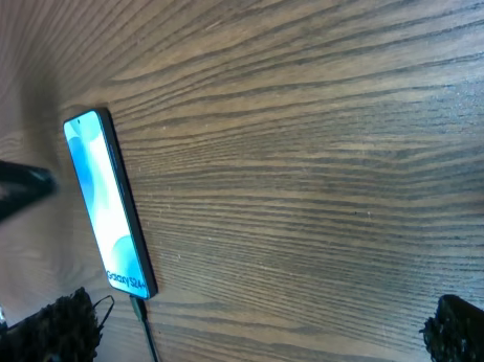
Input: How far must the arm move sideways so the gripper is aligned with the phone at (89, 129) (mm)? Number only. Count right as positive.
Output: -143
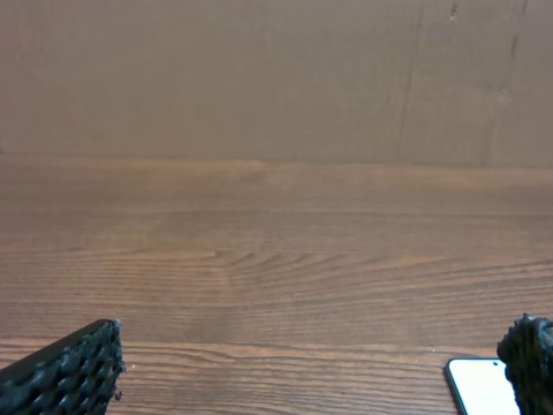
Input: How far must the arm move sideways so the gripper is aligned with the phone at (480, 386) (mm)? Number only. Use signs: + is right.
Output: 127
